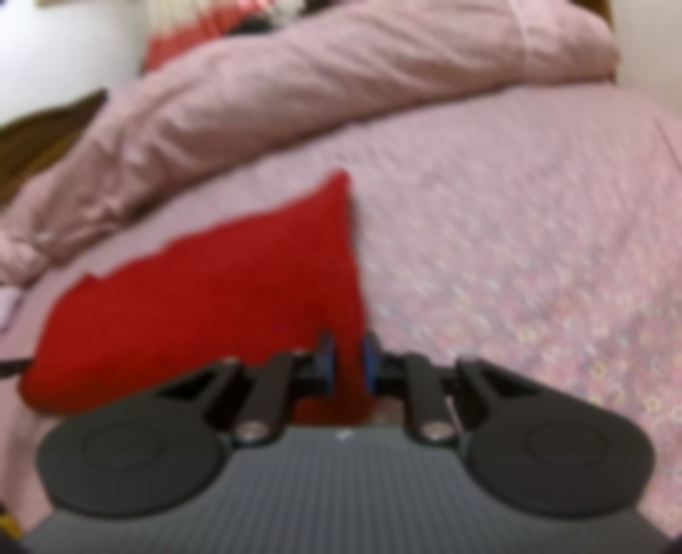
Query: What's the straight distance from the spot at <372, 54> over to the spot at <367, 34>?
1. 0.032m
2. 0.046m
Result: 2. 0.046m
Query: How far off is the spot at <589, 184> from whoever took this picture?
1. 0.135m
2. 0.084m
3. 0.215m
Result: 3. 0.215m
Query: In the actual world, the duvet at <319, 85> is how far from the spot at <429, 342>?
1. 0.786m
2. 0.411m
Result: 2. 0.411m
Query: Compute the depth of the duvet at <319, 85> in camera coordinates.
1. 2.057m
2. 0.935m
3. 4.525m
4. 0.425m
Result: 4. 0.425m
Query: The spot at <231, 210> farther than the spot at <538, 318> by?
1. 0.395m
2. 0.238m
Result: 2. 0.238m
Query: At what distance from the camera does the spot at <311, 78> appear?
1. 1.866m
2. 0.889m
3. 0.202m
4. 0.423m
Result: 4. 0.423m
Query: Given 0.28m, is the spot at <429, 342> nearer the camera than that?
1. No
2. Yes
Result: 2. Yes
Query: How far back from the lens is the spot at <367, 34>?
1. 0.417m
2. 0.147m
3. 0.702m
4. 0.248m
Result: 1. 0.417m
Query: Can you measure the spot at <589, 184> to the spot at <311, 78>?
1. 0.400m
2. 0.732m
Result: 1. 0.400m
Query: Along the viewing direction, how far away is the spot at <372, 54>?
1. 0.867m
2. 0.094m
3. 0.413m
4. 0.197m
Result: 3. 0.413m
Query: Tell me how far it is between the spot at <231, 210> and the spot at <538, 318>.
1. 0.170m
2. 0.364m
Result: 2. 0.364m
